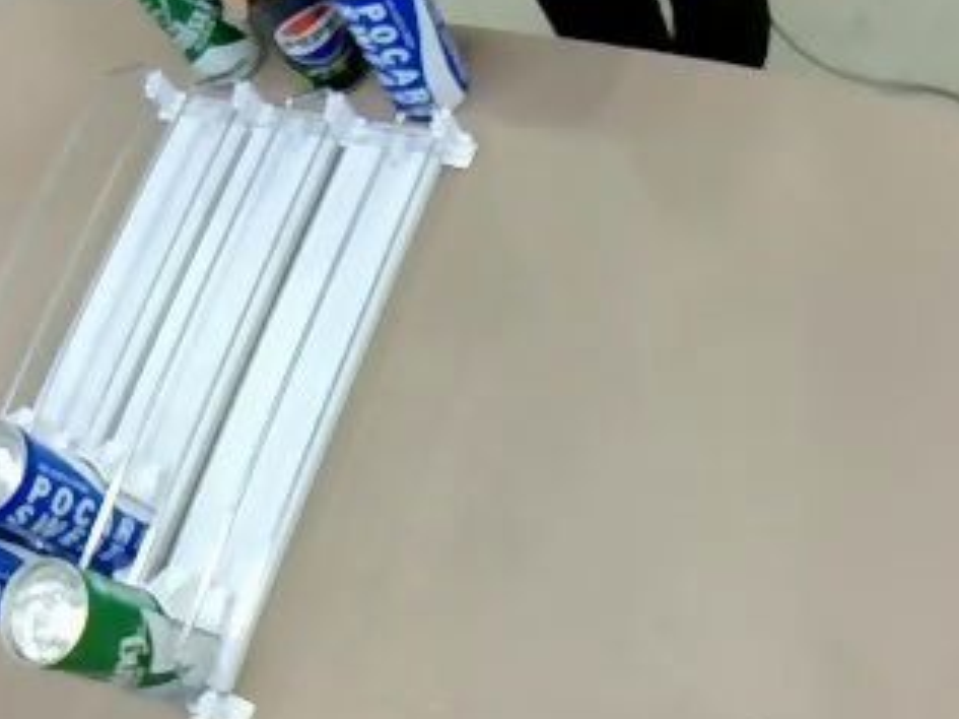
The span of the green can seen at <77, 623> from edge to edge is 2 inches.
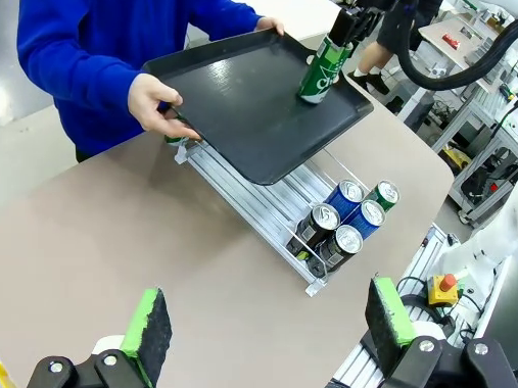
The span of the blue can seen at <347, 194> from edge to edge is 2 inches.
